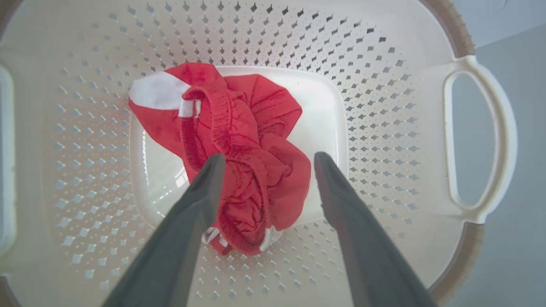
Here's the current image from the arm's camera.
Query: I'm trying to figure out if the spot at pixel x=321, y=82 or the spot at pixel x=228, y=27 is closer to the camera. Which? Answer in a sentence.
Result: Depth-wise, of the spot at pixel x=321, y=82 and the spot at pixel x=228, y=27, the nearer is the spot at pixel x=228, y=27.
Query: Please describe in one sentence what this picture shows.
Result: The picture shows a dark two-fingered gripper positioned above a white perforated basket that holds a crumpled red garment with white parts.
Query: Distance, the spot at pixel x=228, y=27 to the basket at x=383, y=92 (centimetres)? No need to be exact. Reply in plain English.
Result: Straight-line distance, the spot at pixel x=228, y=27 to the basket at x=383, y=92: 17 cm.
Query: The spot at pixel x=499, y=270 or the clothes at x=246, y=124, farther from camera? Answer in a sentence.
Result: Out of the spot at pixel x=499, y=270 and the clothes at x=246, y=124, the one further from the camera is the spot at pixel x=499, y=270.
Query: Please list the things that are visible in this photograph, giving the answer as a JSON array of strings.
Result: ["red and white garment", "laundry basket", "gripper fingers"]
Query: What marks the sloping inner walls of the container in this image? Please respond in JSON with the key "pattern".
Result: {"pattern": "rows of small holes"}
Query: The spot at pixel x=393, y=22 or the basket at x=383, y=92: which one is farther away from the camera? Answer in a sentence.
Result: Measured from the camera, the farther of the spot at pixel x=393, y=22 and the basket at x=383, y=92 is the basket at x=383, y=92.
